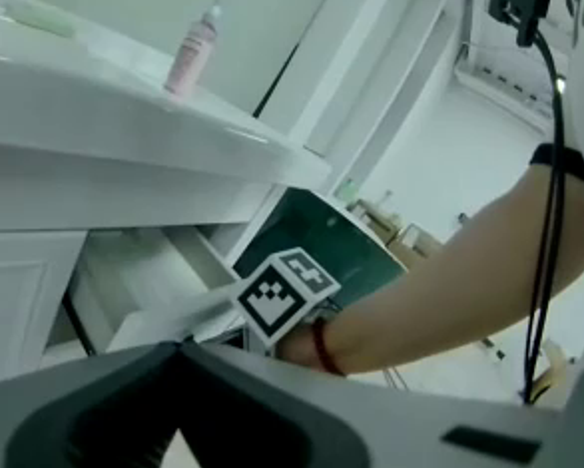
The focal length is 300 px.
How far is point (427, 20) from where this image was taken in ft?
6.21

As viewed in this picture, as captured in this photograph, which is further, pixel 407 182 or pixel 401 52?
pixel 407 182

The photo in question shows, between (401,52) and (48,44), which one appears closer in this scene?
(48,44)

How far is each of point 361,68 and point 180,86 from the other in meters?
1.76

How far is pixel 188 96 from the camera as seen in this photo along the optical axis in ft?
1.62

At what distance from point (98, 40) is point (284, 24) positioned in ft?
3.09

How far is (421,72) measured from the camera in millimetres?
2538

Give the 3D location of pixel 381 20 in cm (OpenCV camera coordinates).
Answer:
(64.5, -128.2, 169.5)

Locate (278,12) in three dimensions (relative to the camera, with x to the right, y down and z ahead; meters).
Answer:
(0.001, -0.890, 1.065)

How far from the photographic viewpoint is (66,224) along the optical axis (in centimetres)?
20.8

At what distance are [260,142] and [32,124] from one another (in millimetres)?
216

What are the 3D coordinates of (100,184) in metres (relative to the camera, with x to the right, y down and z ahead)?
(-0.153, -0.040, 0.209)

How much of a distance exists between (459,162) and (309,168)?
366.8 centimetres

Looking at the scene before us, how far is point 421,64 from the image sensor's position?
8.271 ft

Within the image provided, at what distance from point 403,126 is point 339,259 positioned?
2.11m

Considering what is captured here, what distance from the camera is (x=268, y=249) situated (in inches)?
45.71

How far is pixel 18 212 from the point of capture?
16.1 cm

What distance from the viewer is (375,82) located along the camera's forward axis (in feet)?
6.77

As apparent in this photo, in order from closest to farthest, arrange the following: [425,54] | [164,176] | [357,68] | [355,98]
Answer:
[164,176]
[357,68]
[355,98]
[425,54]

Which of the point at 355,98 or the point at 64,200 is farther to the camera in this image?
the point at 355,98

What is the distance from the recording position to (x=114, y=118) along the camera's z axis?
0.15 metres

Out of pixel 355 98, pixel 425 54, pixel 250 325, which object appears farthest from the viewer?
pixel 425 54

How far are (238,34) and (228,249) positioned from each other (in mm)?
906
